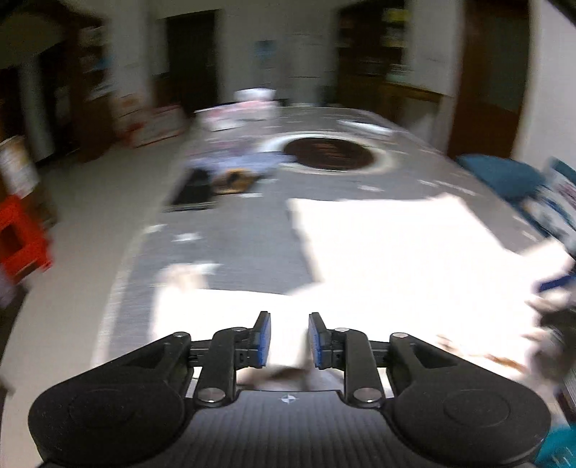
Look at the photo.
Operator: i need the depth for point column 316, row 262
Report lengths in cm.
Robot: Looks like 29.0 centimetres.
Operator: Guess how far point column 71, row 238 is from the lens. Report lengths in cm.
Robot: 145.0 centimetres.
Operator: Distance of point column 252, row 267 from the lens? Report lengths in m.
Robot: Roughly 0.286 metres from the viewpoint.
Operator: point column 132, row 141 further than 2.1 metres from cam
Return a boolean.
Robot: true
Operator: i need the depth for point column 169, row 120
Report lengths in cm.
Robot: Maybe 290.2 centimetres.
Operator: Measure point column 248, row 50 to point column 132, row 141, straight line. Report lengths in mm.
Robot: Around 2612 millimetres, point to point.
